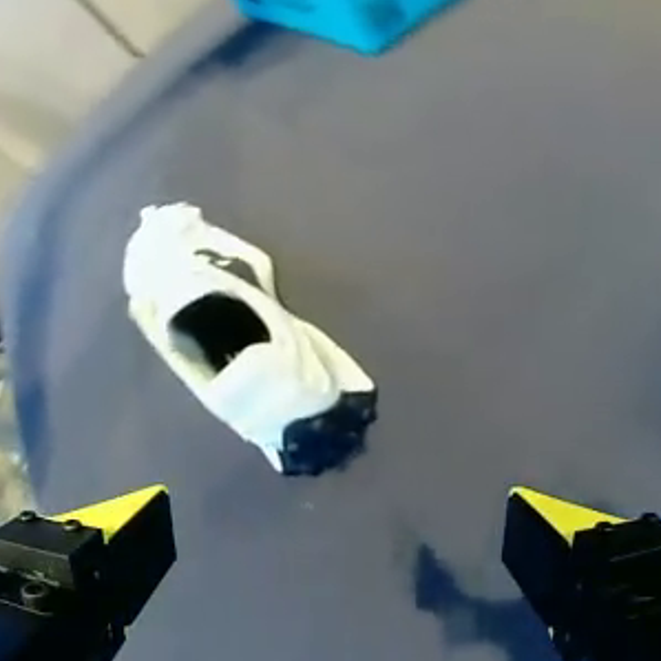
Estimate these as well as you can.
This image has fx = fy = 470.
Of the black insole and the shoe seen at column 273, row 379, the one in front from the camera's view is the shoe.
The real width of the shoe seen at column 273, row 379 is roughly 80 mm.
